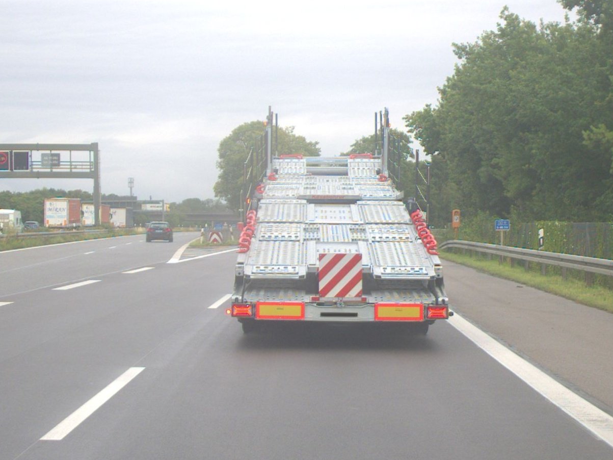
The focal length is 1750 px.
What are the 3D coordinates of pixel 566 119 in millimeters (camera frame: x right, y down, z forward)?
(9402, -3981, 63065)

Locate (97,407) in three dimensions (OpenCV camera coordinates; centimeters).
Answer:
(-164, 138, 1368)

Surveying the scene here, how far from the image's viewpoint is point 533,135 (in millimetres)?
72969

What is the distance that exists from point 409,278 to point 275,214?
5308mm

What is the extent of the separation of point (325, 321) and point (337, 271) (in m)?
0.60

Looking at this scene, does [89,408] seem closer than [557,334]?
Yes

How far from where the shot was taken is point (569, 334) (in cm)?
2277

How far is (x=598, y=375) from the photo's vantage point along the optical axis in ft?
55.5

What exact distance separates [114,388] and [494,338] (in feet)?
25.9

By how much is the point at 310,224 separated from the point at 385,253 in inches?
184

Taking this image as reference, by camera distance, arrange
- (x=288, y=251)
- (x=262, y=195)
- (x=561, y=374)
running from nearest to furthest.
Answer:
(x=561, y=374), (x=288, y=251), (x=262, y=195)

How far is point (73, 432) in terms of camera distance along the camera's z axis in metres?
12.0

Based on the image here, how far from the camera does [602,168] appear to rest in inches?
2529

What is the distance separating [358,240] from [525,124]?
56.7 meters

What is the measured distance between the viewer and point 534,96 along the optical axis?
7048cm

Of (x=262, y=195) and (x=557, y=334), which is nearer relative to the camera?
(x=557, y=334)

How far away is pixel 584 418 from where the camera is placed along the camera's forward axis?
43.2 ft

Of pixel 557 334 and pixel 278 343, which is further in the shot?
pixel 557 334

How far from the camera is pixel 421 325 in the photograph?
19465 millimetres

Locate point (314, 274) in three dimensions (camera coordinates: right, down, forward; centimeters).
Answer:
(8, 49, 1958)

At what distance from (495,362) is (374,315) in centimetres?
190

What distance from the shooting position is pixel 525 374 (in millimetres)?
17007

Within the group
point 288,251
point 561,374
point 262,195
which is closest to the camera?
point 561,374
